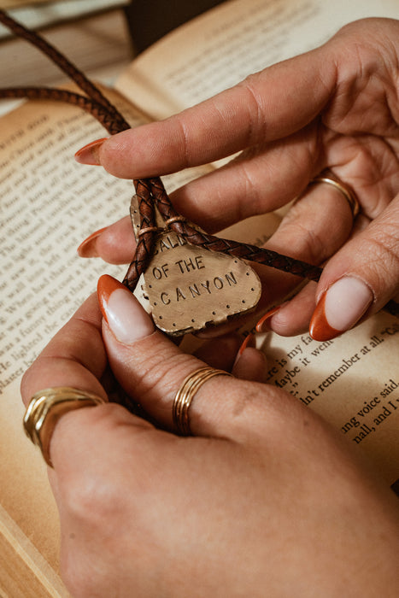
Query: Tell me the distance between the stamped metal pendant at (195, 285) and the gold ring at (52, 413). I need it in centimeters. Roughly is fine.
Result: Close to 6cm.
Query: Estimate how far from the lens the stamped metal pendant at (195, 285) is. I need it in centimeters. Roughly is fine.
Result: That's 20cm.
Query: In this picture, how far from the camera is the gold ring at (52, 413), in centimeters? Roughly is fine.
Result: I'd say 17cm.
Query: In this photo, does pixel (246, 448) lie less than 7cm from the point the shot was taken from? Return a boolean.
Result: false
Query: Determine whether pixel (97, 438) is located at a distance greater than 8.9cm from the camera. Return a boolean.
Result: true
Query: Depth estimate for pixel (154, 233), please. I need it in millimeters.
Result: Pixel (154, 233) sits about 211mm away.
